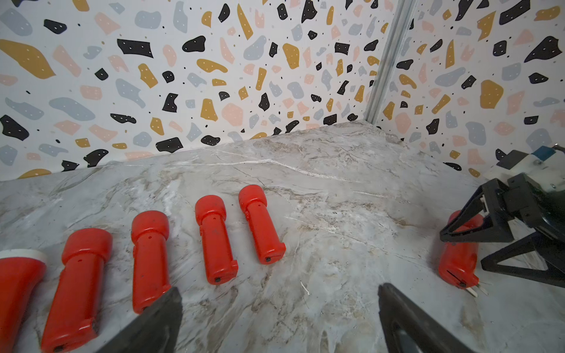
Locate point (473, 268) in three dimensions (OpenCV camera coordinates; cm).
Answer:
(25.3, 10.3, 25.6)

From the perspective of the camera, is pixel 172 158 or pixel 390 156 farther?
pixel 390 156

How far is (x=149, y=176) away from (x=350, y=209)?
1.325ft

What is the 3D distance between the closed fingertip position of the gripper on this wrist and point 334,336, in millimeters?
175

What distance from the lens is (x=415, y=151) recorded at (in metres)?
0.54

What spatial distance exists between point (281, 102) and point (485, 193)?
1.557 ft

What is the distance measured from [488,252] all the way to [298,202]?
309 mm

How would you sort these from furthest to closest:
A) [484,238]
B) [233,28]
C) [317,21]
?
[317,21] > [233,28] > [484,238]

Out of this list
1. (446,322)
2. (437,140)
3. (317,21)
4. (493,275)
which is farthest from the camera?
(437,140)

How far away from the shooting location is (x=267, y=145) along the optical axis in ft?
1.73

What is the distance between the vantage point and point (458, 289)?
265 millimetres

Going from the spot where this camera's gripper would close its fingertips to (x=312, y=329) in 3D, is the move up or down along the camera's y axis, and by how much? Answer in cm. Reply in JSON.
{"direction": "down", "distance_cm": 10.3}

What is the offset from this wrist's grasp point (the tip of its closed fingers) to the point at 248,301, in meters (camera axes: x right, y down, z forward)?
(-0.037, 0.084, 0.146)

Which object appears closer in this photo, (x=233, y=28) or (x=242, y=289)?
(x=242, y=289)

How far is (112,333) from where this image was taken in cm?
20.9

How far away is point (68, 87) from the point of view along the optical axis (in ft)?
1.20

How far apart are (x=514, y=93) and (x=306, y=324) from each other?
614 mm

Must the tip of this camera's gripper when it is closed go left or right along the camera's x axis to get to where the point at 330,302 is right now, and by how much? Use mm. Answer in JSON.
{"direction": "right", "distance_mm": 63}

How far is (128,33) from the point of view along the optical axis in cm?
36.5

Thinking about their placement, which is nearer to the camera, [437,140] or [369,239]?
[369,239]

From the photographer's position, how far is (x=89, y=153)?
1.428ft

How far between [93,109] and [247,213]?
386 millimetres

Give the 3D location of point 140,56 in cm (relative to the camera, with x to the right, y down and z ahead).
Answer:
(-27.3, -23.5, 38.9)

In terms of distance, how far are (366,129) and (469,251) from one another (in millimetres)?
449

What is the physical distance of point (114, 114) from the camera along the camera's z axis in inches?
16.46

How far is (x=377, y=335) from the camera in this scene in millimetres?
221

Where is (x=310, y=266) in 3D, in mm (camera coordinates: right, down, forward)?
(44, 110, 278)
